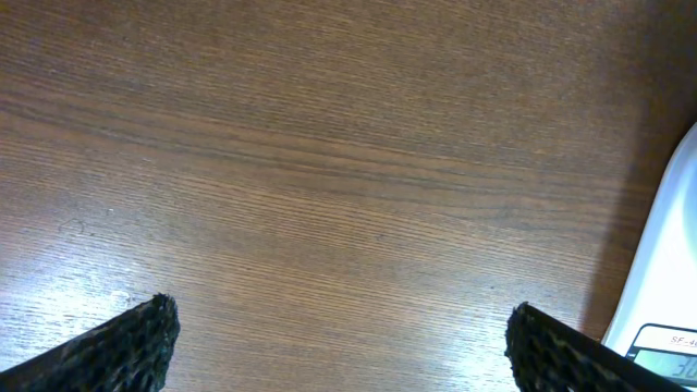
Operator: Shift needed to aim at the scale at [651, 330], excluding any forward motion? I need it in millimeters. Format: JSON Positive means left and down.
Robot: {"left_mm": -184, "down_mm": 94}
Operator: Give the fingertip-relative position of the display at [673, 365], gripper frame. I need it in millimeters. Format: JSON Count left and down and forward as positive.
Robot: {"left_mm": -204, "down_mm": 120, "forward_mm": 81}
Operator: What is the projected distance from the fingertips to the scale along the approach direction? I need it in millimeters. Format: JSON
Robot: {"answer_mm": 85}
